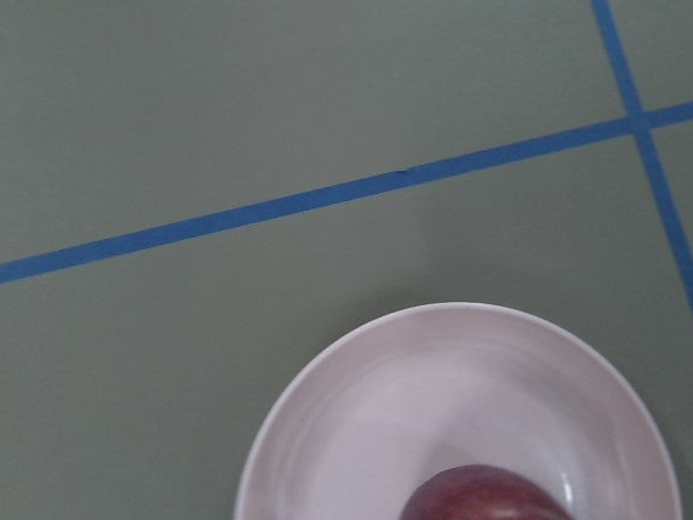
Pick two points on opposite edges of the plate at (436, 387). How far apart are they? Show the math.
Actual size: about 18.8 cm
Opposite edges: (259, 431), (658, 431)
Apparent size = 658 - 259 = 399 px
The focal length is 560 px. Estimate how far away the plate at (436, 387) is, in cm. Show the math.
Distance from the camera = focal length * actual size / apparent size = 560 * 18.8 / 399 = 26.4 cm
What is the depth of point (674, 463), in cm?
28.7
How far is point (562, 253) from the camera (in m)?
0.30
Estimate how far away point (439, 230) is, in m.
0.30
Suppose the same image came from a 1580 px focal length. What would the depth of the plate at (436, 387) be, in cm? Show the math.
Distance from the camera = focal length * actual size / apparent size = 1580 * 18.8 / 399 = 74.4 cm
